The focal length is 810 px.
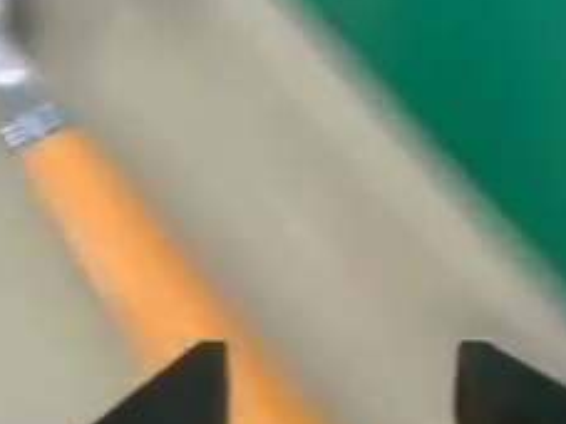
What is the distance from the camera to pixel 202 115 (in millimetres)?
181

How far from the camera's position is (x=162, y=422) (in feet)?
0.256

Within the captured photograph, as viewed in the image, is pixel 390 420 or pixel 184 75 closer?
pixel 390 420

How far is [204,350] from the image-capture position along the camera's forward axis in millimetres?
101

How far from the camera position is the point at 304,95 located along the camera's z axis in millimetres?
176

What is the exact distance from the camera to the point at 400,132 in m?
0.169

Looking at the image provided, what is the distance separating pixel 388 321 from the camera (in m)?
0.152

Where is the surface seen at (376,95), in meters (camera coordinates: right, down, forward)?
(0.021, -0.027, 0.187)

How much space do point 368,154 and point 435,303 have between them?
34 millimetres

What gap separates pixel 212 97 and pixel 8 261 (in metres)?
0.057

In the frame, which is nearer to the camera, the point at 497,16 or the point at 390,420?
the point at 390,420

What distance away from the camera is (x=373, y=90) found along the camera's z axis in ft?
0.615

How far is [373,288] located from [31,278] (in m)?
0.069

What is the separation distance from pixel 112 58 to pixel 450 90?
0.080 meters

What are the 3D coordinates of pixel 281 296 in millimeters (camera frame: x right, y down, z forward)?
(0, 16, 156)

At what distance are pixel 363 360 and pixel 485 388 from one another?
0.058m

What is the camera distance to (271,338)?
151 millimetres

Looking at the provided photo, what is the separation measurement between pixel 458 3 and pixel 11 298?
0.416 feet

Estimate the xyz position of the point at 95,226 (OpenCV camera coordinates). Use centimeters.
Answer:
(-3.7, 0.3, 15.6)

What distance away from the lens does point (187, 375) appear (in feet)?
0.299
